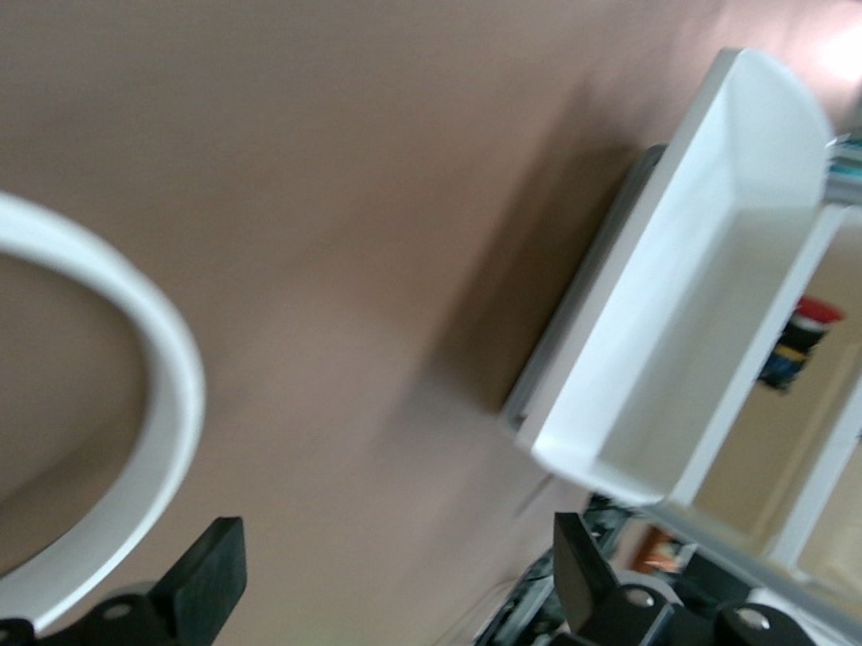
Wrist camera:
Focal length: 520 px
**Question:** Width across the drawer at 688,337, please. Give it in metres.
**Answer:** 0.154

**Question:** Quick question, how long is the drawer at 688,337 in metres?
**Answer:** 0.307

